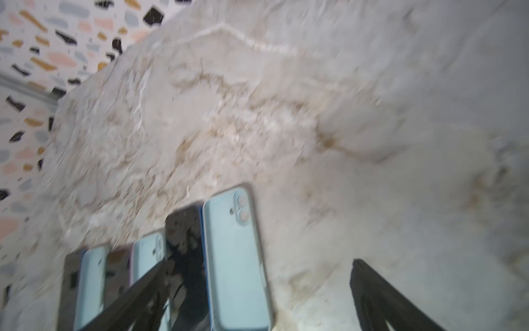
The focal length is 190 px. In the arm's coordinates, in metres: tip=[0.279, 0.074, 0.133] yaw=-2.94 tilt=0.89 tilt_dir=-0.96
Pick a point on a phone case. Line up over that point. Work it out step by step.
Phone case: pixel (237, 287)
Going straight down, the gripper lands at: (307, 248)
Error right in the image ≈ -0.087 m
Error up in the image ≈ -0.043 m
Image right, in the arm's axes = (cos(yaw), sin(yaw)) = (cos(-2.94), sin(-2.94)) = (-0.980, -0.200)
Image up, in the arm's axes = (-sin(yaw), cos(yaw)) = (0.200, -0.980)
Move = error right × image right + error up × image up = -0.087 × (-0.980, -0.200) + (-0.043) × (0.200, -0.980) = (0.077, 0.060) m
New position = tip + move = (0.279, 0.074) + (0.077, 0.060) = (0.356, 0.134) m
Distance to move = √(0.077² + 0.060²) = 0.098 m
Already lined up (within 0.02 m)? 0.098 ≥ 0.02, so no
